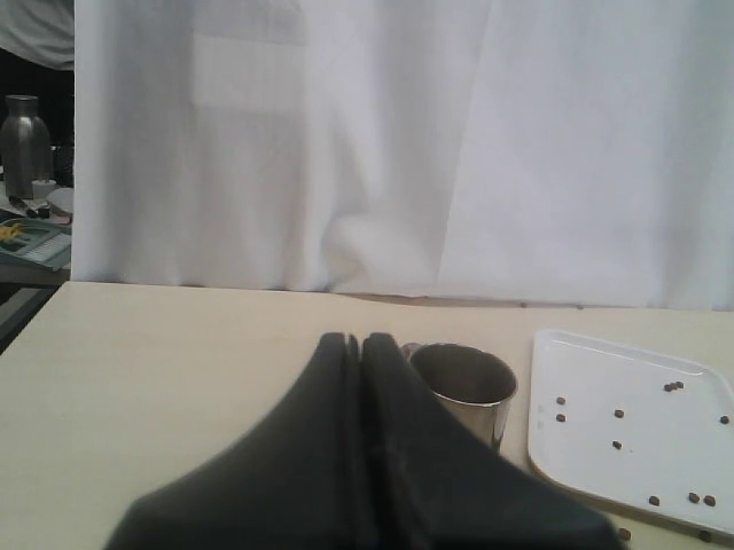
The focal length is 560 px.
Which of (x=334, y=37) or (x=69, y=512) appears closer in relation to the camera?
(x=69, y=512)

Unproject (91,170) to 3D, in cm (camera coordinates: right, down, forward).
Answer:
(-29.9, -8.6, 62.3)

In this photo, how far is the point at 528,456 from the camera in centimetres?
46.2

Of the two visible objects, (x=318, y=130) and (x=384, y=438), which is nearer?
(x=384, y=438)

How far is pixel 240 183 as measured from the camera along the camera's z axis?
2.118 ft

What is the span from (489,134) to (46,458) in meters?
0.528

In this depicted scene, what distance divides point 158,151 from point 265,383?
28.6 cm

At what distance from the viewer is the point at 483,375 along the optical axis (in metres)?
0.449

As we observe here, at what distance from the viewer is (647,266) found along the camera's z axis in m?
0.747

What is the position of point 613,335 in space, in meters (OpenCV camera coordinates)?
(0.298, 0.103, 0.683)

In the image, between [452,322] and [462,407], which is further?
[452,322]

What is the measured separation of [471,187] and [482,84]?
11.7 centimetres

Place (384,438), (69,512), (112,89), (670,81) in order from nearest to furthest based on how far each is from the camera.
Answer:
1. (384,438)
2. (69,512)
3. (112,89)
4. (670,81)

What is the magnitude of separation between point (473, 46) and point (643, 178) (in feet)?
0.905

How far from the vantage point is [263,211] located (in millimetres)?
661

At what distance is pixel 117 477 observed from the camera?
40.1 centimetres

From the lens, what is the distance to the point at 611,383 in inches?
22.72

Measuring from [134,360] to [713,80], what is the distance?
0.712 metres

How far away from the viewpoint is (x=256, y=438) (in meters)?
0.075

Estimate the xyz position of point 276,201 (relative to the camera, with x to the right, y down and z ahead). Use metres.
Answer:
(-0.102, -0.056, 0.658)

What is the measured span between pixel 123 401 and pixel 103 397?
1.9 centimetres

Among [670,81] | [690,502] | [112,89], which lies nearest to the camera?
[690,502]

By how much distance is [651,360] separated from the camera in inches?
24.65
